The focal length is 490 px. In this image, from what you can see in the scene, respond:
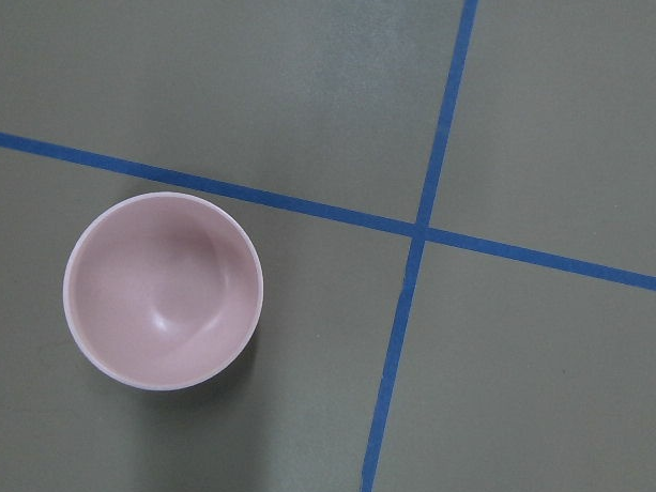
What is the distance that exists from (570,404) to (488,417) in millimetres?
64

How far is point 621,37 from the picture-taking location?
1.242 ft

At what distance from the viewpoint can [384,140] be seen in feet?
1.223

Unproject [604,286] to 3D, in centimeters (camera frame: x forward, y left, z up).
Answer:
(37.4, -21.0, -3.1)

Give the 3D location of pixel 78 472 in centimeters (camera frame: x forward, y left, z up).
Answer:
(36.1, 18.2, -16.6)

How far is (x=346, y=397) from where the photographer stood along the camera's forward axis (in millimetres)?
368

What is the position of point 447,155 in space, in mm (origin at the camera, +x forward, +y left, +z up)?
(374, -91, 69)

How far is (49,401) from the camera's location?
36.2 cm

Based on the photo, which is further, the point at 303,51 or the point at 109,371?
the point at 303,51

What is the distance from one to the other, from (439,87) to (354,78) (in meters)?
0.065

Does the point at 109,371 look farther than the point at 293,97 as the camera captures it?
No

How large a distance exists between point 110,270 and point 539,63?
35.0 centimetres

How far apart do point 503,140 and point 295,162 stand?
0.159 meters

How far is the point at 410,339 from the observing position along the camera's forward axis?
370 millimetres

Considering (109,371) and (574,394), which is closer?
(109,371)

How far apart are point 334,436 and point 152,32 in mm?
331

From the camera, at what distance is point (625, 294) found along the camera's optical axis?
37.4 cm

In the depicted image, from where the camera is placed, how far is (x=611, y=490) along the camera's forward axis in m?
0.370

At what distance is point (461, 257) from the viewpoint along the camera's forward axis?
14.66 inches

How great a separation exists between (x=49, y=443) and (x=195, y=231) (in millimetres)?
189

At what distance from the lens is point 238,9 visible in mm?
372
